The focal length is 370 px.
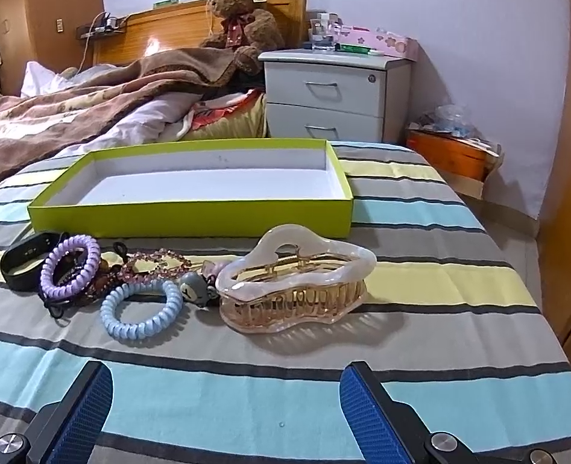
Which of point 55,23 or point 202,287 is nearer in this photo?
point 202,287

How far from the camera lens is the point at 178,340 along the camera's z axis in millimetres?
197

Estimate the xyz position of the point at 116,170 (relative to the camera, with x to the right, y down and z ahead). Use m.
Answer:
(-0.198, -0.078, 0.406)

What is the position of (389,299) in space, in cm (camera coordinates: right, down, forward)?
(6.8, 4.2, 23.1)

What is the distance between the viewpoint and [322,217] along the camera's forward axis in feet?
0.921

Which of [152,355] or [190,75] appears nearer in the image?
[152,355]

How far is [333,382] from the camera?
0.576 feet

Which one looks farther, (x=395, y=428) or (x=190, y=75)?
(x=190, y=75)

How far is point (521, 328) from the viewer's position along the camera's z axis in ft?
0.675

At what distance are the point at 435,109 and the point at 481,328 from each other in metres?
1.238

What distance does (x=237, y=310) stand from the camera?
20.9 cm

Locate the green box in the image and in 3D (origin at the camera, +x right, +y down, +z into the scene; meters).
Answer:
[193, 216], at (-0.069, -0.012, 0.277)

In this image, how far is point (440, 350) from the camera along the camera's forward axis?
193 mm

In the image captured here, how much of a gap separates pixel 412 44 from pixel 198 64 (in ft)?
2.560

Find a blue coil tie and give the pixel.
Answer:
[142,311]

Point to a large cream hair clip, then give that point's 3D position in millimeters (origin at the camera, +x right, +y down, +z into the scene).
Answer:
(296, 287), at (6, 29, 194)

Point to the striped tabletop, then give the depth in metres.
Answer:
(227, 398), 0.165 metres

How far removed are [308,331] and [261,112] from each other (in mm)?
1089

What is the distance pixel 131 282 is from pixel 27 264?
11.7 centimetres

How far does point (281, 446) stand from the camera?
0.144 metres

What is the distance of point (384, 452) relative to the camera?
0.255ft
